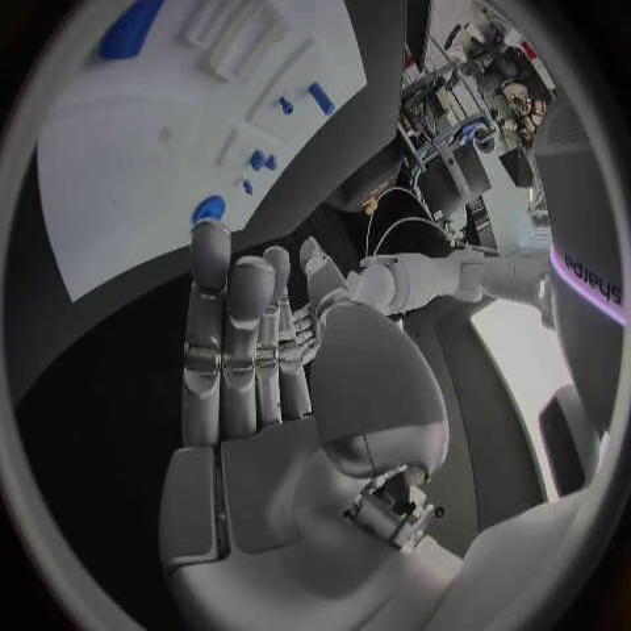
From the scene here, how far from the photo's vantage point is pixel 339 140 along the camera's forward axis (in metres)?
0.34

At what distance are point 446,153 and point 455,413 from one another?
2.02 m

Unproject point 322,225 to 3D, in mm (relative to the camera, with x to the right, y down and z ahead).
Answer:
(159, -932, 2173)

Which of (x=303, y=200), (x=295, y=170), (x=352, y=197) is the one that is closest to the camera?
(x=295, y=170)

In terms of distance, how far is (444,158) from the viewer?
77.0cm

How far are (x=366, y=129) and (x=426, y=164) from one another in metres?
1.19

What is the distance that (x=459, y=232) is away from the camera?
1.62 meters

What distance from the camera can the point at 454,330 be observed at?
190.3 centimetres

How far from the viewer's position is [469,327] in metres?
1.73

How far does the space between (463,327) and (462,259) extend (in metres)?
2.16

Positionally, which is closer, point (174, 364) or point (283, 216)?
point (174, 364)

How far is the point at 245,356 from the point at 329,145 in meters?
0.43

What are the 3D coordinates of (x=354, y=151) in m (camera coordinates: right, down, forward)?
(0.135, -0.404, 0.447)

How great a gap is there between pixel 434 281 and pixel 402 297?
10.3 centimetres

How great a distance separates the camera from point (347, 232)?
309.7 cm

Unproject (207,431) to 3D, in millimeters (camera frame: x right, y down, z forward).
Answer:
(-50, 45, 69)

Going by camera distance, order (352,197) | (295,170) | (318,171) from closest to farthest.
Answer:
(295,170), (318,171), (352,197)

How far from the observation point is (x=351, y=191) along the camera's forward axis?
1.32 metres

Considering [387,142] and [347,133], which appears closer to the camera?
[347,133]

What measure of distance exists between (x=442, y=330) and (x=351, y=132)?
249.8 centimetres

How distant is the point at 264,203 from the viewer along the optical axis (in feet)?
1.33

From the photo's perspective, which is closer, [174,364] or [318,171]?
[174,364]

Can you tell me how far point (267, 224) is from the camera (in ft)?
1.77
